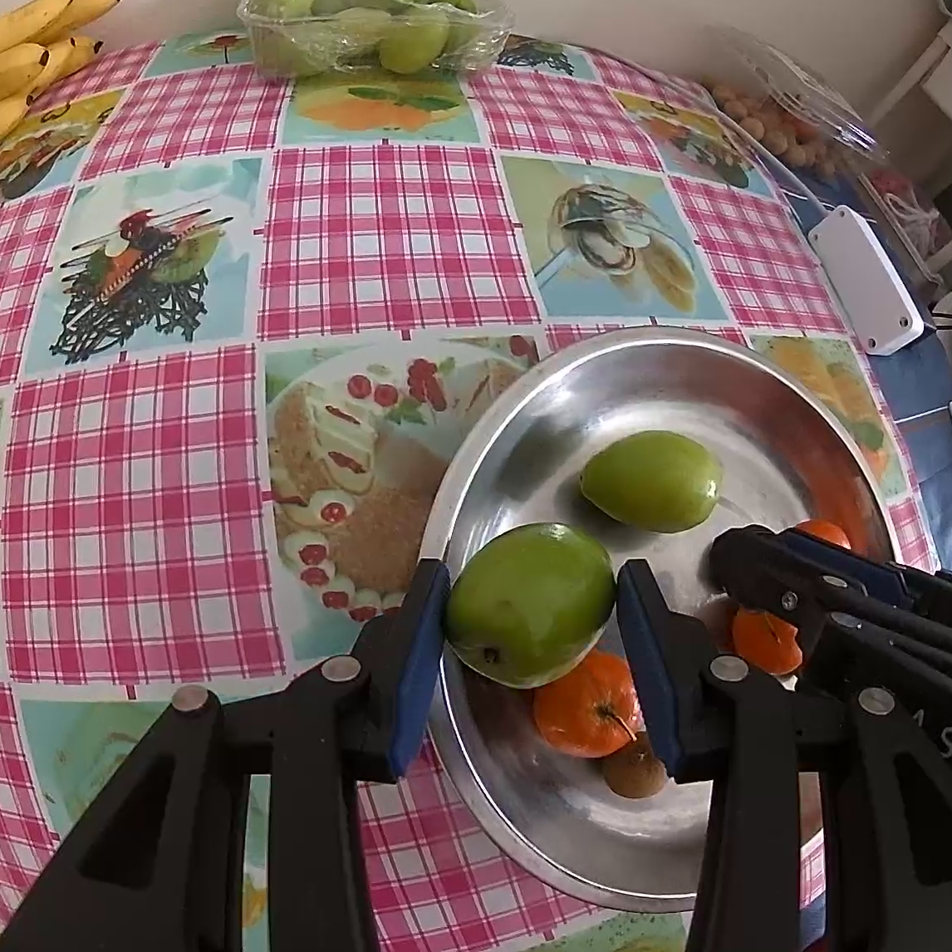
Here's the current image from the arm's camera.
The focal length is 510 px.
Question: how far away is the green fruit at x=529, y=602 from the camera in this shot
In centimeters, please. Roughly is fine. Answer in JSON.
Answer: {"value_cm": 10}

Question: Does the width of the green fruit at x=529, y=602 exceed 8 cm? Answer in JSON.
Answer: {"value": false}

